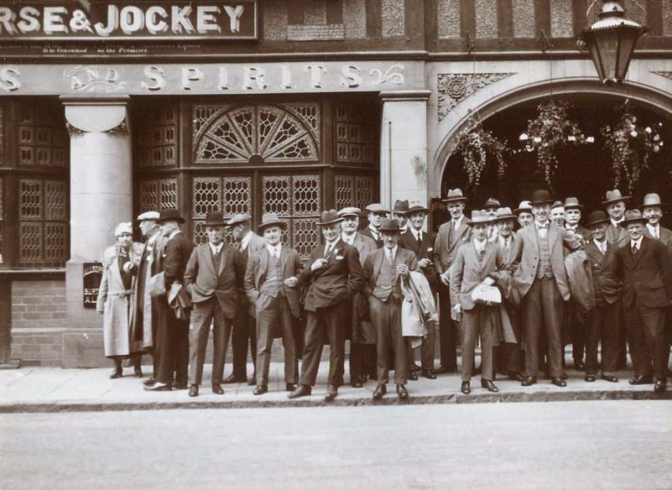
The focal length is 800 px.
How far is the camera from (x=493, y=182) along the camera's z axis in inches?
608

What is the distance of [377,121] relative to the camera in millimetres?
13523

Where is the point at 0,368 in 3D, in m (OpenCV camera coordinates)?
(-5.22, 1.92, 12.43)

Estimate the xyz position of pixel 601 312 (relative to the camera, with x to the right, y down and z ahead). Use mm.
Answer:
(3584, 912, 10773)

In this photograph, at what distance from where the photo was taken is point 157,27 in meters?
12.8

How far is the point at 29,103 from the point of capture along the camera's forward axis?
12984 millimetres

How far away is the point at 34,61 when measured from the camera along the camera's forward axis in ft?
41.8

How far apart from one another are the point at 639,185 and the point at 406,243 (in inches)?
248

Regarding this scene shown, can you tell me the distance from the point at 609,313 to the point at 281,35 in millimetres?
6677

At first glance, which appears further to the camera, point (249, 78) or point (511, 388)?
point (249, 78)

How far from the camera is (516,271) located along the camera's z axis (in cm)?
1036

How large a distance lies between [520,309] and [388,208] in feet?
10.2

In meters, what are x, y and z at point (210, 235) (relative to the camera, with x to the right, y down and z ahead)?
(-1.59, -0.12, 10.12)

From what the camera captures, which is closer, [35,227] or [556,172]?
[35,227]

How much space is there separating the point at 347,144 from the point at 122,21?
162 inches

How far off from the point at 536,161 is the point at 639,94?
2444 millimetres

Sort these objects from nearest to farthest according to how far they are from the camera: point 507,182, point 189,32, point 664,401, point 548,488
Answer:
1. point 548,488
2. point 664,401
3. point 189,32
4. point 507,182

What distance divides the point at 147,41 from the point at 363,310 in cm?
591

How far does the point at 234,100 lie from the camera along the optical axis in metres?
13.1

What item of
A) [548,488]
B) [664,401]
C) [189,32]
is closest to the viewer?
[548,488]

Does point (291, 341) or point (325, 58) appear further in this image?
point (325, 58)

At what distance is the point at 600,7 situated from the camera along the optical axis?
13148mm

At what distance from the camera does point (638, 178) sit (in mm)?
14445
